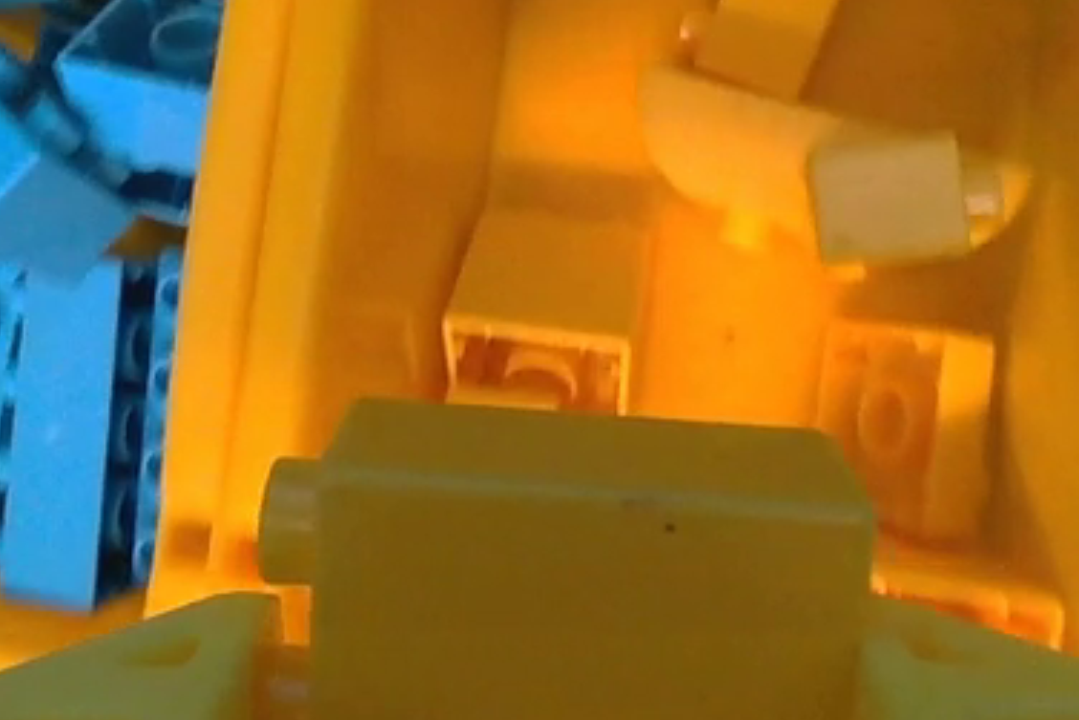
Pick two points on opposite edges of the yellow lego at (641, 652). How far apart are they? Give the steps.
Real span ~ 3.8 cm
Opposite edges: (310, 628), (856, 669)
Apparent span = sqrt((856 - 310)**2 + (669 - 628)**2) = 548 px
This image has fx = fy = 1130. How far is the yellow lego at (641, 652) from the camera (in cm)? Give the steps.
Depth = focal length * real span / apparent span = 1130 * 3.8 / 548 = 7.8 cm
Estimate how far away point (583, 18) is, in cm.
21.9
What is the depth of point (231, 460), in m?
0.148
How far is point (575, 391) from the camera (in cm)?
19.0
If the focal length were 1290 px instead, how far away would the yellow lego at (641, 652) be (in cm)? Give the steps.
Depth = focal length * real span / apparent span = 1290 * 3.8 / 548 = 8.9 cm
